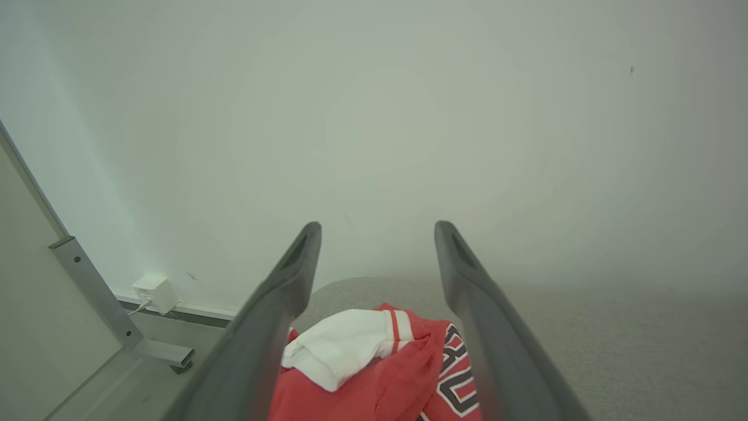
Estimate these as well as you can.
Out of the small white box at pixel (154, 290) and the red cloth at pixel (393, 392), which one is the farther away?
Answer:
The small white box
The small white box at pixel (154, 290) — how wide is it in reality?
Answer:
About 89 millimetres
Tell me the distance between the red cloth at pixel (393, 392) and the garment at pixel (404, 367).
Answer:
About 17 millimetres
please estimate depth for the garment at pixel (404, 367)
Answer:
About 186 millimetres
